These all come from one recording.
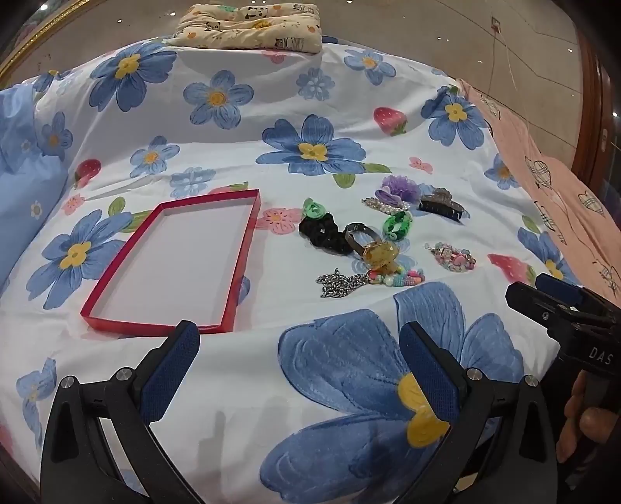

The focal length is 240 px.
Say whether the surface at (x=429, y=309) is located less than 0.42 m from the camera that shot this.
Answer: yes
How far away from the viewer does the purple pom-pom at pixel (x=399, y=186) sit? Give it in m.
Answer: 0.433 m
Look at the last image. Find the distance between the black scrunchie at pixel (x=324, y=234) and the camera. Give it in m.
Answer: 0.330 m
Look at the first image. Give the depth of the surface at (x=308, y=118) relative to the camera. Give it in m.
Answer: 0.589 m
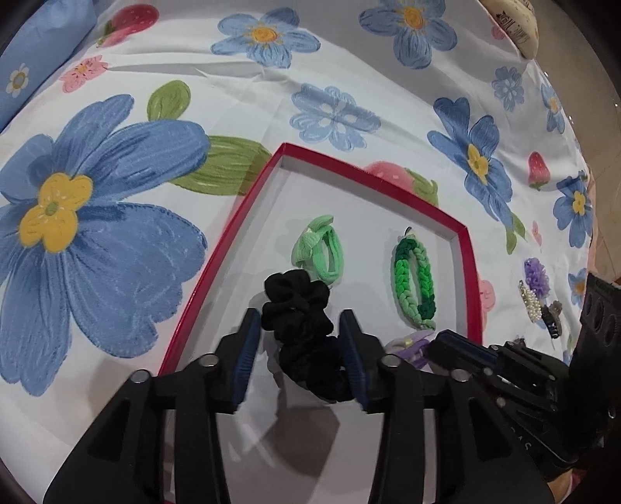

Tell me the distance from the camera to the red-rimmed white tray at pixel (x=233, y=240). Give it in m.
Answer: 0.156 m
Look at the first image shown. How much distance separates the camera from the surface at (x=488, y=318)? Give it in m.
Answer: 0.209 m
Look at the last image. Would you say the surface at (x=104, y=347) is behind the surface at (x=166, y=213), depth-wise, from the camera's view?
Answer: no
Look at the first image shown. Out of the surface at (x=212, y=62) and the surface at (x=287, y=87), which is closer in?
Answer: the surface at (x=212, y=62)
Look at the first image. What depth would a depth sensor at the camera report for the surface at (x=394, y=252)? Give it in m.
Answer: 0.280 m
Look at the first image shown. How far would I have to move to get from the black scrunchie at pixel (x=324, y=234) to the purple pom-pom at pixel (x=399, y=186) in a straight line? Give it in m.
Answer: 0.222 m
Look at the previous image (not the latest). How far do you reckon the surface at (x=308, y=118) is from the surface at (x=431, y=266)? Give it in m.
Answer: 0.517 m
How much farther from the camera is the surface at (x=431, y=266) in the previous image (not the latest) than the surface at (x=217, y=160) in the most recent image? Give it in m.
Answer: 0.116 m
